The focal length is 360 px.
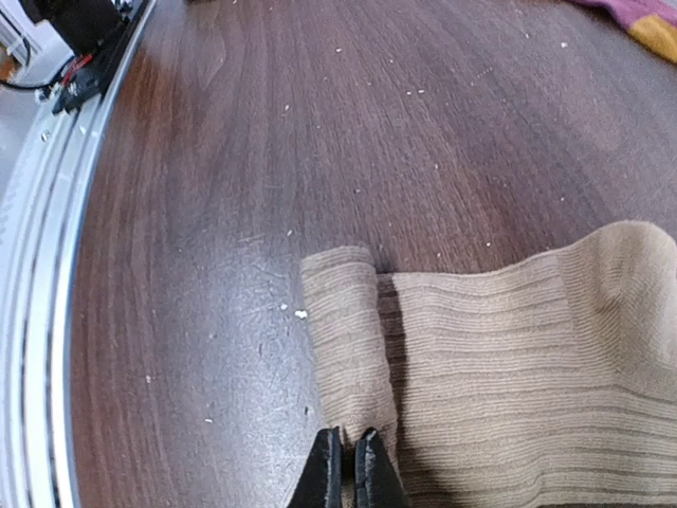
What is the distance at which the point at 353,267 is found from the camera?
11.6 centimetres

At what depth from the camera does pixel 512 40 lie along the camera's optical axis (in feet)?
0.511

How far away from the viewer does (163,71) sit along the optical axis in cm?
21.4

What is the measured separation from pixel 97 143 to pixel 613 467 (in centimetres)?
31.5

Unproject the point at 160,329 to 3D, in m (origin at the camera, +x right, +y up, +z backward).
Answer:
(-0.074, -0.031, -0.130)

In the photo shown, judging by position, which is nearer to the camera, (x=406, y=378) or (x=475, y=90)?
(x=406, y=378)

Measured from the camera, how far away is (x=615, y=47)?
142 mm

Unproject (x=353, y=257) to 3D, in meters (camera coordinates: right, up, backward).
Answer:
(0.003, -0.002, -0.118)

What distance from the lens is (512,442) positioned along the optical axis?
8.7 centimetres

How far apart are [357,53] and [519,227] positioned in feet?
0.409

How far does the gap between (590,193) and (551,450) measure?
3.69 inches

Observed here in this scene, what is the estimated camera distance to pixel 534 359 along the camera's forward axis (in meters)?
0.097

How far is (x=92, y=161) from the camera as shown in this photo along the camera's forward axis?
0.628 ft

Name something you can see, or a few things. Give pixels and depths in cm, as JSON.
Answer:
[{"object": "dark wooden table", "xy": [213, 159], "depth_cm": 16.1}]

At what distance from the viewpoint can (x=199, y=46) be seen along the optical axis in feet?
0.711

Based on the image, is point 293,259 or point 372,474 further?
point 293,259

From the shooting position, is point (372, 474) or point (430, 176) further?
point (430, 176)

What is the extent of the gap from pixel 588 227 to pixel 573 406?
0.209 ft
